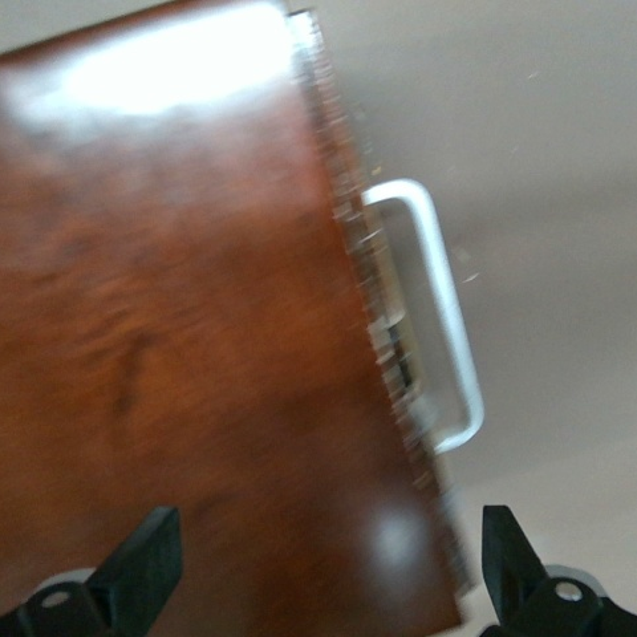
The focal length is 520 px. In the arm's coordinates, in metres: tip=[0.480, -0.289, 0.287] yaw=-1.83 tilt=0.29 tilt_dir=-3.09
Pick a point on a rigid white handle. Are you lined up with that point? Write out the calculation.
Rigid white handle: pixel (454, 328)
Where the gripper would land: (324, 393)
Error right in the image ≈ 0.120 m
Error up in the image ≈ -0.054 m (measured in the arm's xy plane; from this camera angle, the point appears above the landing spot)
Image right, in the arm's axes = (cos(yaw), sin(yaw)) = (cos(-1.83), sin(-1.83)) = (-0.256, -0.967)
Image up, in the arm's axes = (-sin(yaw), cos(yaw)) = (0.967, -0.256)
Move = error right × image right + error up × image up = 0.120 × (-0.256, -0.967) + (-0.054) × (0.967, -0.256) = (-0.083, -0.102) m
Goal = tip + move = (0.480, -0.289) + (-0.083, -0.102) = (0.397, -0.391) m
Distance to move = √((-0.083)² + (-0.102)²) = 0.132 m
Lined up (within 0.02 m)? 0.132 ≥ 0.02, so no
